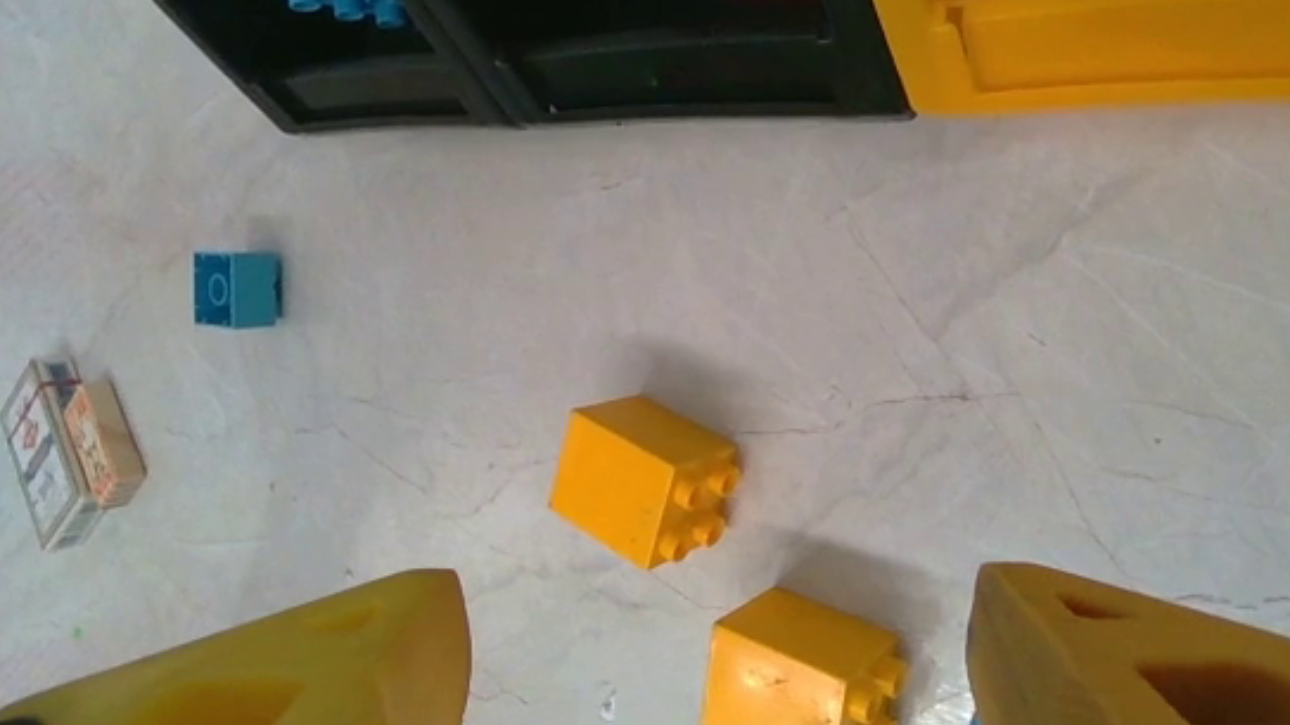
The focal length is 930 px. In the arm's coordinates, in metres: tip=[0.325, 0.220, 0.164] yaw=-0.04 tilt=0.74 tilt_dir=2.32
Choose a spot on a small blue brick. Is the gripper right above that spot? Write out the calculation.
Small blue brick: at (240, 287)
Where the gripper would land: (1063, 433)
Offset right in the picture ≈ -0.317 m
Offset up in the picture ≈ 0.039 m
Picture right, in the arm's axes = (cos(yaw), sin(yaw)) = (cos(-0.04), sin(-0.04)) = (0.999, -0.040)
Picture up, in the arm's axes = (-sin(yaw), cos(yaw)) = (0.040, 0.999)
Move = offset right · picture right + offset up · picture up = -0.317 · (0.999, -0.040) + 0.039 · (0.040, 0.999) = (-0.315, 0.052) m
New position = tip + move = (0.325, 0.220) + (-0.315, 0.052) = (0.010, 0.272) m
Distance to move = √((-0.315)² + 0.052²) = 0.319 m
Lined up (within 0.02 m)? 0.319 ≥ 0.02, so no
